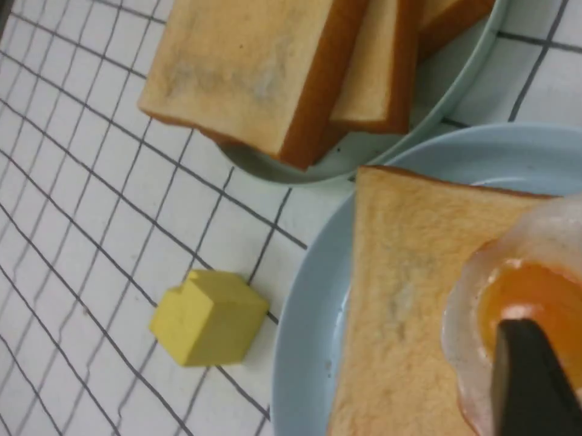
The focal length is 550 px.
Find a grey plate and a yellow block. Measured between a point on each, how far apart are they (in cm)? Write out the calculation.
Grey plate: at (533, 158), depth: about 19.6 cm
Yellow block: at (210, 313), depth: about 25.0 cm
Gap in the image plane: about 14.5 cm
Depth gap = 25.0 - 19.6 = 5.4 cm
Total distance = sqrt(gap in the image plane^2 + depth gap^2) = sqrt(14.5^2 + 5.4^2) = 15.5 cm
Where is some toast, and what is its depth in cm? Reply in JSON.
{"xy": [425, 218], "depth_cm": 19.2}
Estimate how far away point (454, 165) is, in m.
0.213
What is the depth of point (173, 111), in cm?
26.1
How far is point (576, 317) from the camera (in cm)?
16.0
